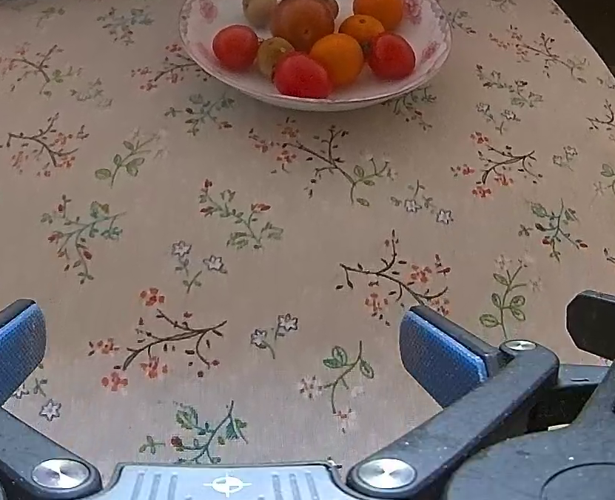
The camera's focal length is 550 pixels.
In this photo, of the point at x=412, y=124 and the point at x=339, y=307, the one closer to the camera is the point at x=339, y=307.
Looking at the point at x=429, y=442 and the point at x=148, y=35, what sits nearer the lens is the point at x=429, y=442.
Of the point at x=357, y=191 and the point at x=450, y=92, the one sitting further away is the point at x=450, y=92.
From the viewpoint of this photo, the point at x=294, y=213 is 28.6cm away.
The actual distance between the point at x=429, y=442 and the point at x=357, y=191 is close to 23.4cm.
